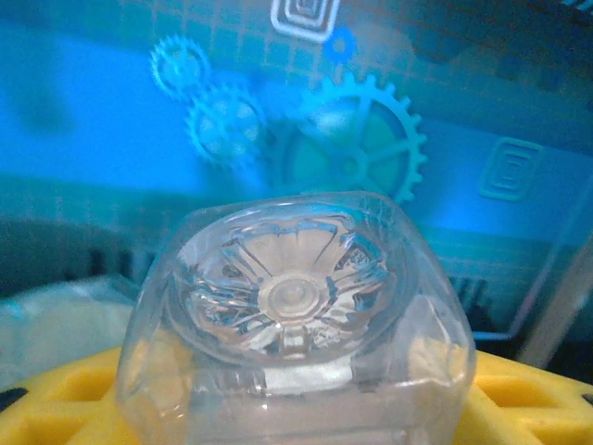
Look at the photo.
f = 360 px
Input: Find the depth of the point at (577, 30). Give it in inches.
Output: 23.3
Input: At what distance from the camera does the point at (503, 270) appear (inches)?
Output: 30.6
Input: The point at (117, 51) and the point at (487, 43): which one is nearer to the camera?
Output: point at (117, 51)
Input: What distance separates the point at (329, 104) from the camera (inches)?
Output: 21.9
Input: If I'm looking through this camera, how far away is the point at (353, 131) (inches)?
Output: 23.0
